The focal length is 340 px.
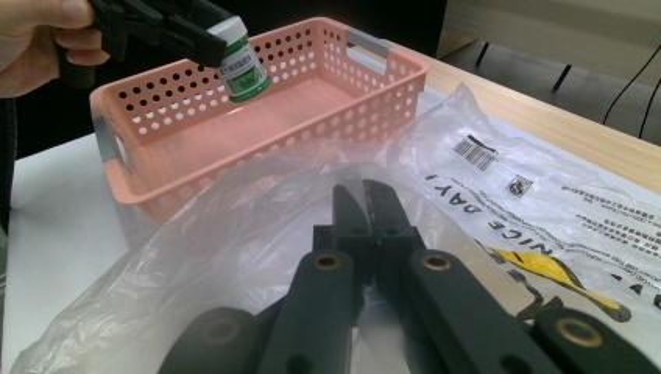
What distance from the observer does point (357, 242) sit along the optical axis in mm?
81

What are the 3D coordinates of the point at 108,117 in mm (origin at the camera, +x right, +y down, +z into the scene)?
(-219, -68, 332)

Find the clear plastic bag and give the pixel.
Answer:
(234, 234)

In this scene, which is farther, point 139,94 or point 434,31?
point 434,31

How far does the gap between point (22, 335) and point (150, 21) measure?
25.5cm

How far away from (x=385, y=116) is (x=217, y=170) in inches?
6.60

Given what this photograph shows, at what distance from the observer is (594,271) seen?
23.7cm

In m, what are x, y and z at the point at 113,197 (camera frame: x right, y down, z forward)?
(-0.232, 0.011, 0.361)

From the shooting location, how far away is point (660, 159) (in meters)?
0.34

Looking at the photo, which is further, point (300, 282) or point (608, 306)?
point (608, 306)

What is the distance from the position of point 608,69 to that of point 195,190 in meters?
1.48

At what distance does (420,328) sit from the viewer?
6.4 cm

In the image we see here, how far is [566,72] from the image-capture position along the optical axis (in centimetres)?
156.7

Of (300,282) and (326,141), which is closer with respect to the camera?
(300,282)

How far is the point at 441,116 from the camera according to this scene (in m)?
0.32

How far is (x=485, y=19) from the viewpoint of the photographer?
1438mm

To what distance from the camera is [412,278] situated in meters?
0.07

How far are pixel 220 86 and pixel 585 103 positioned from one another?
1653 millimetres
